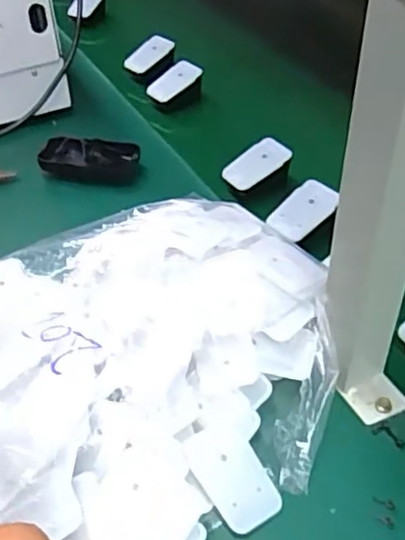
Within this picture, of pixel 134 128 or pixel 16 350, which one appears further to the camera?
pixel 134 128

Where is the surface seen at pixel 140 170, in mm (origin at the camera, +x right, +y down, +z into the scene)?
(-70, -111, 721)

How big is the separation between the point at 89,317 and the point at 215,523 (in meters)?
0.17

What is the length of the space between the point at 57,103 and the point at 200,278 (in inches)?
15.84

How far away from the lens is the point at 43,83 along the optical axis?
0.79m

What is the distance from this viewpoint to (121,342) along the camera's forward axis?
1.572 ft

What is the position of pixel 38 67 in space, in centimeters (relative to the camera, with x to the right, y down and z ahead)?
(-19.9, -24.6, 77.0)

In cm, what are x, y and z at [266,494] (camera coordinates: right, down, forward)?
(4.2, 14.8, 43.9)

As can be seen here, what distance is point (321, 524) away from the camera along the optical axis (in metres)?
0.43

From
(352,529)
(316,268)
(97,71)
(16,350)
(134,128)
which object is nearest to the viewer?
(352,529)

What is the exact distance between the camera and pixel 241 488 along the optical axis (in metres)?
0.44

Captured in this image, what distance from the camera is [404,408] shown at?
1.618 feet

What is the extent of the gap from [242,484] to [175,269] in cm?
17.1

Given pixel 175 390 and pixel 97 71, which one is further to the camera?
pixel 97 71

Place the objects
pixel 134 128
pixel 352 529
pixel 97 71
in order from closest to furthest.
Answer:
1. pixel 352 529
2. pixel 134 128
3. pixel 97 71

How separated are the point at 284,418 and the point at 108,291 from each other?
16.5 cm

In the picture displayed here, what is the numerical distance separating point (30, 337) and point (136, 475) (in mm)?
126

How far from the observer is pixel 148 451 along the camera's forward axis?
0.45 m

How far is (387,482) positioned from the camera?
1.483 feet

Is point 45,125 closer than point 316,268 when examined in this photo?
No

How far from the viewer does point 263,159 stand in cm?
69.2

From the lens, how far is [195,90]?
2.772 feet

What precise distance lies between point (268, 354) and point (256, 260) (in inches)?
3.13
